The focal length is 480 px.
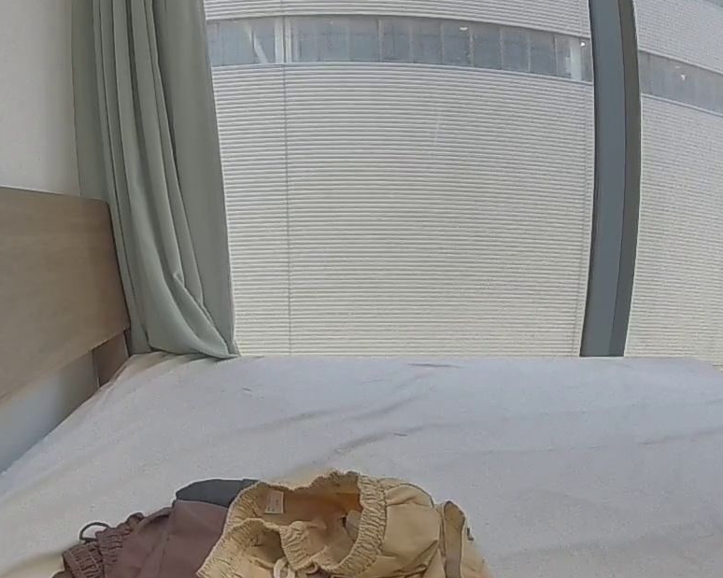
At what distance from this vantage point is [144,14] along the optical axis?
3.976ft

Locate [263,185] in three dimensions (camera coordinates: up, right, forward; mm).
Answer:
(330, -297, 1511)

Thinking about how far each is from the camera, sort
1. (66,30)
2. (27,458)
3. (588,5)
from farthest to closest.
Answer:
(588,5), (66,30), (27,458)

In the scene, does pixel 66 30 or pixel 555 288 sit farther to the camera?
pixel 555 288

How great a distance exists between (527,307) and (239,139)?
1120mm

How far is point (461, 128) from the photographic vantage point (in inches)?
63.76

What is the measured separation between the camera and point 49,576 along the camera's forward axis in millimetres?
390

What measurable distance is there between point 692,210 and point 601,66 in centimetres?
59.9

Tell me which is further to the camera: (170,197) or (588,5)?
(588,5)

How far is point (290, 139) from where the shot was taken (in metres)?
1.516

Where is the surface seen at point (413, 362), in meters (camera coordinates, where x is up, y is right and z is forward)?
(-0.211, 0.154, 1.419)

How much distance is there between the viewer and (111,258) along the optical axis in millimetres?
1300

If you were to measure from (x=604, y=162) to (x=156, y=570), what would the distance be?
1.808m

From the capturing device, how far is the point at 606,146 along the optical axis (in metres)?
1.650

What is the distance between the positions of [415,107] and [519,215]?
497 millimetres

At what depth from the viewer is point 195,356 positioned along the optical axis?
4.377ft

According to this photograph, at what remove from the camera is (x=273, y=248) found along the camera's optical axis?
5.035 ft

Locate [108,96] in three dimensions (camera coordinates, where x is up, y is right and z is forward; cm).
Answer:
(56.1, -66.9, 121.2)

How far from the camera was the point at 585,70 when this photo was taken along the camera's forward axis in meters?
1.680

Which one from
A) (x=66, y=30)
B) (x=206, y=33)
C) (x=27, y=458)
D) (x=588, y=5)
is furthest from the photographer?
(x=588, y=5)

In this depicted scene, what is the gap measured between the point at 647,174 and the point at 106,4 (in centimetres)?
178.3

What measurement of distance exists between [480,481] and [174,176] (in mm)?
1098

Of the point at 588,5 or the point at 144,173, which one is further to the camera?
the point at 588,5
